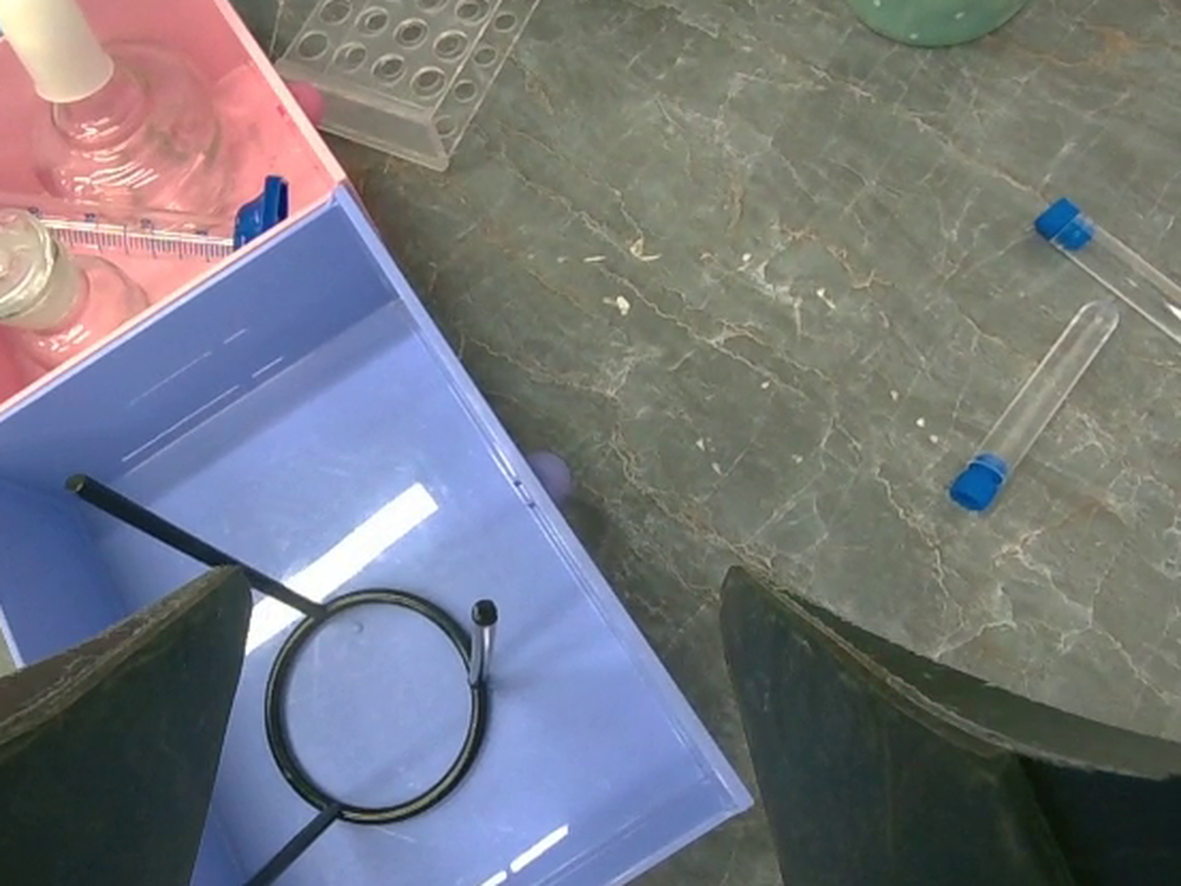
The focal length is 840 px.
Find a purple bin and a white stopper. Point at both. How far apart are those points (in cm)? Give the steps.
Purple bin: pixel (291, 413), depth ≈ 33.7 cm
White stopper: pixel (30, 1), depth ≈ 27.2 cm
Offset in the image plane ≈ 14.8 cm
Depth offset = 33.7 − 27.2 = 6.5 cm
Straight-line distance = √(offset in the image plane² + depth offset²) = √(14.8² + 6.5²) = 16.2 cm
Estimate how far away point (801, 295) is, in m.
0.316
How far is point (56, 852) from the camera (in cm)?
8.5
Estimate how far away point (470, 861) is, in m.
0.282
